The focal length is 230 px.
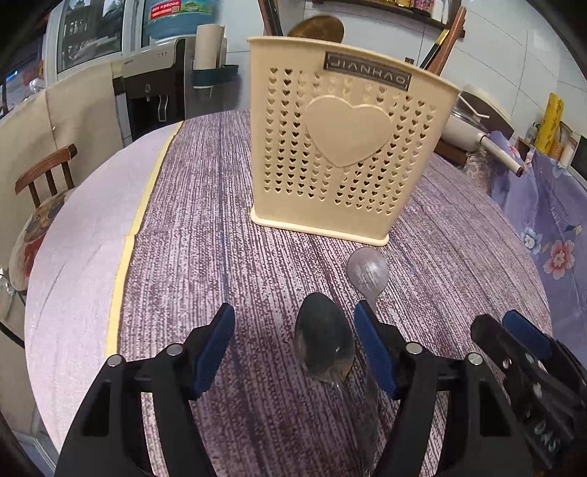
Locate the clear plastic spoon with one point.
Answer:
(367,275)

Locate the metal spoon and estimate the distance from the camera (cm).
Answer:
[325, 345], 11.5 cm

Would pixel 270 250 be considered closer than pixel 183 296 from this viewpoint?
No

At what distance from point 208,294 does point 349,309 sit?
10.0 cm

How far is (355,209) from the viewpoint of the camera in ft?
0.576

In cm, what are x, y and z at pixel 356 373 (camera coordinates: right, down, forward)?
(3.8, 7.9, 12.0)

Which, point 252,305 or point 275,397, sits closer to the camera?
point 275,397

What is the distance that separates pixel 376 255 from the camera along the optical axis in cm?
16.6

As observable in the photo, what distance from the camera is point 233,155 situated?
0.291 metres

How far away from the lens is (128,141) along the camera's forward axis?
2.241ft

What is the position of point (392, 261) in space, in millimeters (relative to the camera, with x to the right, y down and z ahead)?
(87, 13, 188)

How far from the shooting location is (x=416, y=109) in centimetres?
10.6

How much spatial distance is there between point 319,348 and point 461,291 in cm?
15.9

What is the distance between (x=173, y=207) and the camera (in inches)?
8.00

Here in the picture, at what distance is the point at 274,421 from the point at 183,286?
10.9 cm

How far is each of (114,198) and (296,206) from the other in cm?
22.3

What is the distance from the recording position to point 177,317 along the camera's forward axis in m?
0.130

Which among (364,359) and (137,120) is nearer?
(364,359)

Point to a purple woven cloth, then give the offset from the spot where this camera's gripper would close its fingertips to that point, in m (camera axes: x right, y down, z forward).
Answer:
(228,264), offset (-0.050, -0.021, 0.036)

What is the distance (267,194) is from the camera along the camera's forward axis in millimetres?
178
